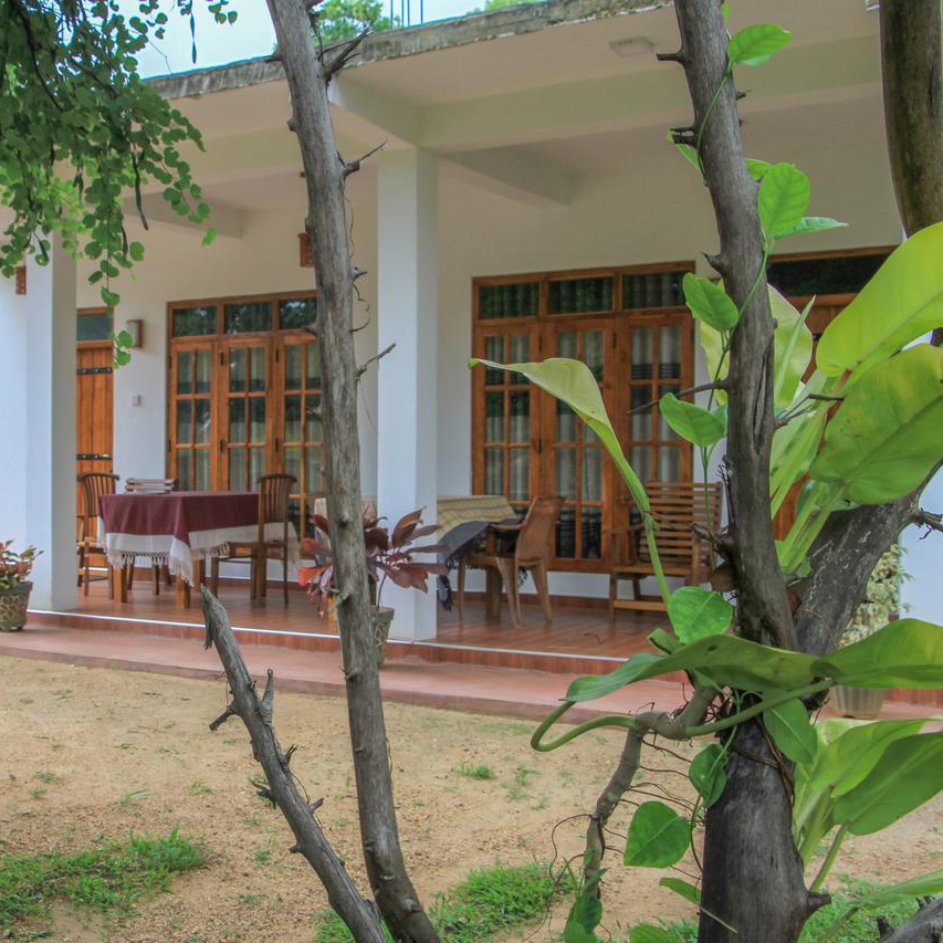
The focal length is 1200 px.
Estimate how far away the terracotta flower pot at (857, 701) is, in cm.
516.4
